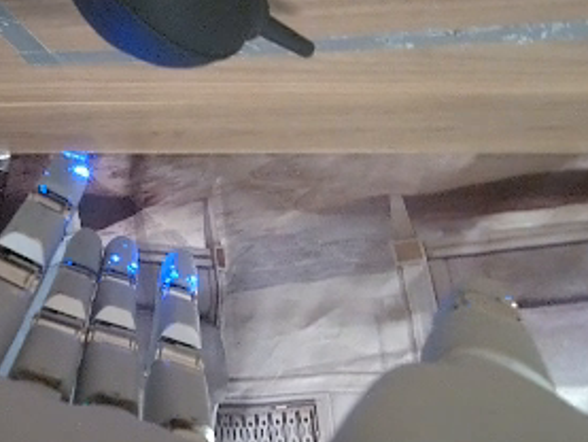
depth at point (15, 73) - 29.6 centimetres
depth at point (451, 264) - 50.2 centimetres
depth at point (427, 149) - 52.2 centimetres
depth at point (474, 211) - 52.6 centimetres
